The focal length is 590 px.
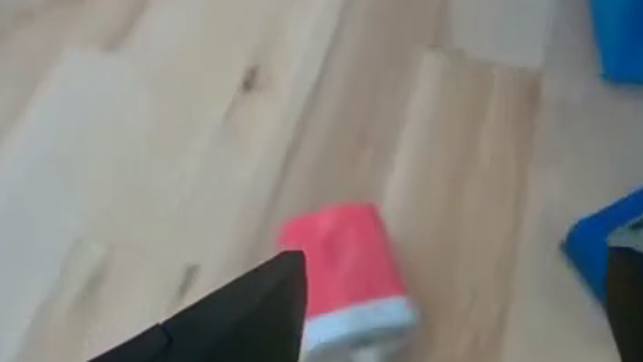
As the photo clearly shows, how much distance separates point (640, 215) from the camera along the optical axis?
0.528ft

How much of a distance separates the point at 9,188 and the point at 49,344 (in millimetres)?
58

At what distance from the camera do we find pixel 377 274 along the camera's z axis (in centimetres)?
14.4

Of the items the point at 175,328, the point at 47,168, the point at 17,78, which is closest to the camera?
the point at 175,328

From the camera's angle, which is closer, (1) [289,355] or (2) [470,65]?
(1) [289,355]

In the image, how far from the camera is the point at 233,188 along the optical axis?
19.7cm

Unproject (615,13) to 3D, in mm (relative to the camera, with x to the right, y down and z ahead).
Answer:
(93, -53, 172)

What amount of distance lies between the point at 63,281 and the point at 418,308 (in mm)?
106

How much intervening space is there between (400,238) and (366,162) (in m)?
0.030

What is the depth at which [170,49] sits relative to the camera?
0.231 m

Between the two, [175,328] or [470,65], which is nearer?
[175,328]

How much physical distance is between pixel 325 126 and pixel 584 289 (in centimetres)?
10.0

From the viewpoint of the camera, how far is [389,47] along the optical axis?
0.722 feet

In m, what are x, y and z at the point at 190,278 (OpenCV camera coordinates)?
(-0.038, 0.029, 0.183)

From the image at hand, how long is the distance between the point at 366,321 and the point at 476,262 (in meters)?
0.051

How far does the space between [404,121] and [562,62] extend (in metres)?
0.066

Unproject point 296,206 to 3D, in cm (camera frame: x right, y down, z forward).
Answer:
(-0.7, 0.8, 19.1)

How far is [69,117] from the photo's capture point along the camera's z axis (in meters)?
0.219

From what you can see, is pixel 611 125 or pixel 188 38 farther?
pixel 188 38

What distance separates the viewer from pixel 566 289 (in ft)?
0.544

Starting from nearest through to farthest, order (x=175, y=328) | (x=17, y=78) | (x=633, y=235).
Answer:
(x=175, y=328) < (x=633, y=235) < (x=17, y=78)

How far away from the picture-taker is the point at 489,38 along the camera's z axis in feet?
0.713

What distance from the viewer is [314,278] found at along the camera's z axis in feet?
0.478
